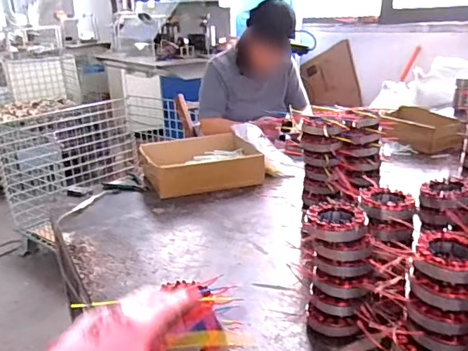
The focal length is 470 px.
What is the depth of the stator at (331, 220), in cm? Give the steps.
Edge pixels: (302, 223), (367, 223)
Physical size ≈ 9.7 cm
Size in pixels = 367 - 302 = 65 px
Depth = focal length × physical size / size in pixels = 470 × 9.7 / 65 = 70.1 cm
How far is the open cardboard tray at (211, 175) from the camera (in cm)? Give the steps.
Edge pixels: (143, 173), (263, 156)
Physical size ≈ 36.9 cm
Size in pixels = √((263 - 143)² + (173 - 156)²) = 121 px
Depth = focal length × physical size / size in pixels = 470 × 36.9 / 121 = 143.3 cm
